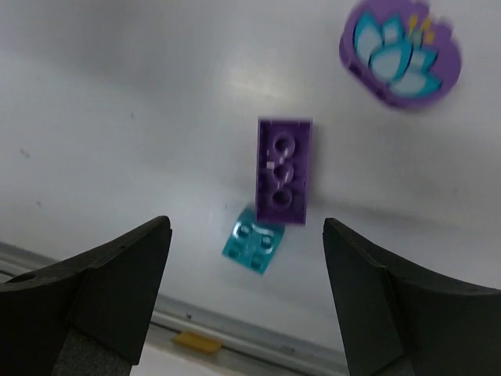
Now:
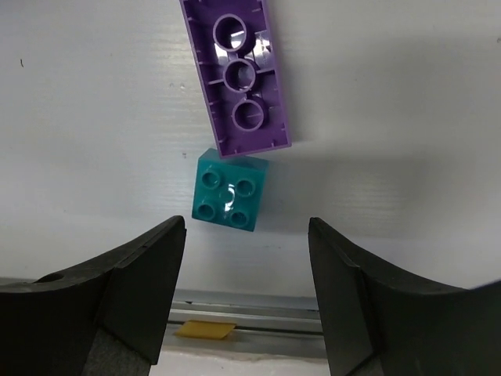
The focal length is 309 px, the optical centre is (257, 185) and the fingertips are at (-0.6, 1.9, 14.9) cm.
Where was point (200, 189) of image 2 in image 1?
[233, 236]
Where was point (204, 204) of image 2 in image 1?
[233, 248]
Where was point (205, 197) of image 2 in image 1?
[235, 243]
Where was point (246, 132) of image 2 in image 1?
[277, 208]
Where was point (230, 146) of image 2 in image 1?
[263, 214]
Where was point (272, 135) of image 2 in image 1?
[293, 215]
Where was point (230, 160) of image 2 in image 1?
[260, 223]
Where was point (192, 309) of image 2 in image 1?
[190, 323]
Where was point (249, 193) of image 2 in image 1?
[268, 248]
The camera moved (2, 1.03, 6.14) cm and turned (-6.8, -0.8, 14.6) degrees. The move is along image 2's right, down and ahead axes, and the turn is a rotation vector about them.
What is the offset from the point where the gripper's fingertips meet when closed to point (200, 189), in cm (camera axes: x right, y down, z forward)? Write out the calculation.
In image 1: (233, 236)
Lens distortion: small
Corrected for the turn = (233, 236) rotated by (6.8, 0.8, -14.6) degrees = (246, 203)
Parallax in x = 246 − 200 = 46 px
Pixels from centre = 246 − 257 = -11 px
Depth = (focal length × move right − pixels from centre × move ahead) / parallax = (309 × 2 − (-11) × 6.14) / 46 = (618 − (-67.54)) / 46 = 685.54 / 46 = 14.9 cm
Right of the camera = (x − centre x) × depth / focal length = (200 − 257) × 14.9 / 309 = -2.7 cm
Down from the camera = (y − centre y) × depth / focal length = (189 − 185) × 14.9 / 309 = 0.2 cm
Offset = (right, down, depth) − fingertips = (-2.7, 0.2, 14.9) − (-0.6, 1.9, 14.9) = (-2.1, -1.7, 0.0) cm
Is that point where the fingertips would close? maybe
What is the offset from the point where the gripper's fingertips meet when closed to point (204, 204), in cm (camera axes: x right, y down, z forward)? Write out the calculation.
In image 1: (233, 248)
Lens distortion: small
Corrected for the turn = (233, 248) rotated by (6.8, 0.8, -14.6) degrees = (249, 214)
Parallax in x = 249 − 204 = 45 px
Pixels from centre = 249 − 257 = -8 px
Depth = (focal length × move right − pixels from centre × move ahead) / parallax = (309 × 2 − (-8) × 6.14) / 45 = (618 − (-49.12)) / 45 = 667.12 / 45 = 14.8 cm
Right of the camera = (x − centre x) × depth / focal length = (204 − 257) × 14.8 / 309 = -2.5 cm
Down from the camera = (y − centre y) × depth / focal length = (204 − 185) × 14.8 / 309 = 0.9 cm
Offset = (right, down, depth) − fingertips = (-2.5, 0.9, 14.8) − (-0.6, 1.9, 14.9) = (-1.9, -1.0, -0.1) cm
Is that point where the fingertips would close? maybe
